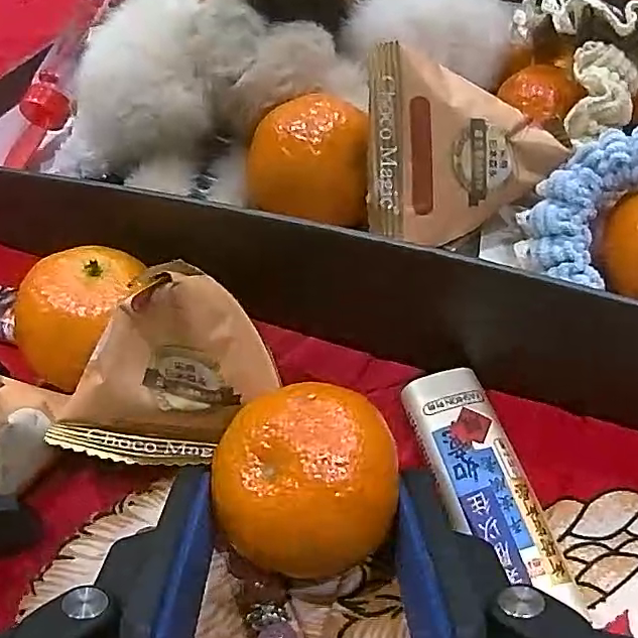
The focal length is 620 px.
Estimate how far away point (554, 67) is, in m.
0.171
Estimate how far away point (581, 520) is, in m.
0.122
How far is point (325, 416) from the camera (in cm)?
11.1
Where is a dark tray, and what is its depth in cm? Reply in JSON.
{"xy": [613, 358], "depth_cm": 12.3}
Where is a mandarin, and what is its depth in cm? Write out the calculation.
Location: (310, 144)
Edges: (247, 159), (367, 159)
Span in the image = 367 − 247 = 120 px
Real span ≈ 3.3 cm
Distance from the camera = focal length × real span / span in the image = 620 × 3.3 / 120 = 17.1 cm
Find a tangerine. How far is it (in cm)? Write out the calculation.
Location: (304, 463)
Edges: (304, 383), (304, 579)
Span in the image = 579 − 383 = 196 px
Real span ≈ 3.6 cm
Distance from the camera = focal length × real span / span in the image = 620 × 3.6 / 196 = 11.4 cm
